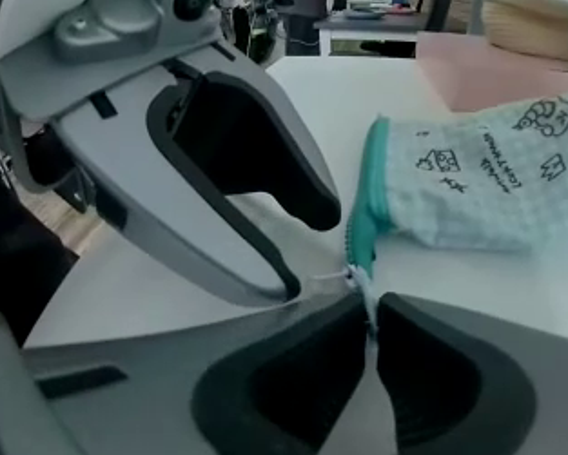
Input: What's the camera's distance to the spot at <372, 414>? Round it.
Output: around 9 centimetres
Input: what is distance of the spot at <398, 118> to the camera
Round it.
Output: around 24 centimetres
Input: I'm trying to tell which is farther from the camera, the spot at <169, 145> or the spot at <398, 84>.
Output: the spot at <398, 84>
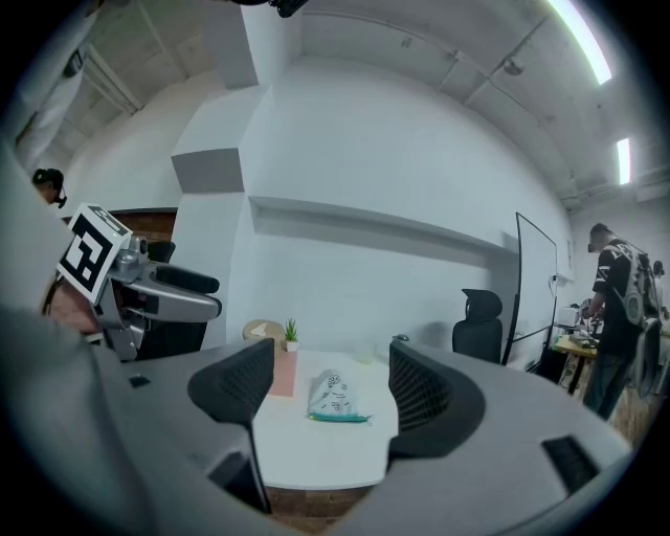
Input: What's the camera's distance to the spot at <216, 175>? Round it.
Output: around 55 centimetres
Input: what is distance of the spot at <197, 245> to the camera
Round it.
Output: around 58 centimetres
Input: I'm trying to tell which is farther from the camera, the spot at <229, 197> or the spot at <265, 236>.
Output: the spot at <265, 236>
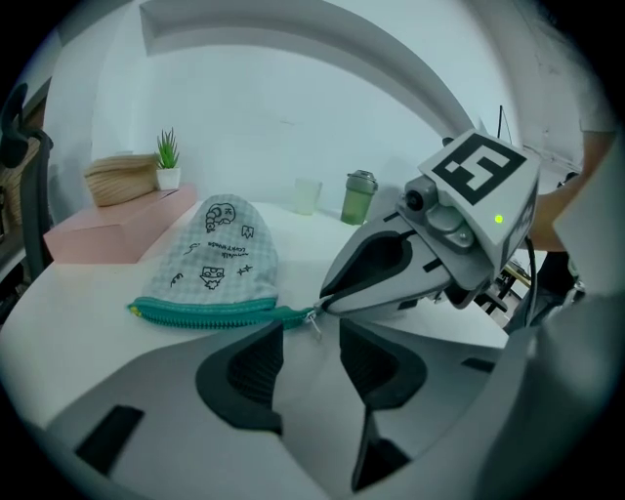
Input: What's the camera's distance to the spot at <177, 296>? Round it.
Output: around 10 centimetres
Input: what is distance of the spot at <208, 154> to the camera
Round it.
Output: around 38 centimetres
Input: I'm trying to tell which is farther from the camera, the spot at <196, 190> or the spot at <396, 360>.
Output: the spot at <196, 190>
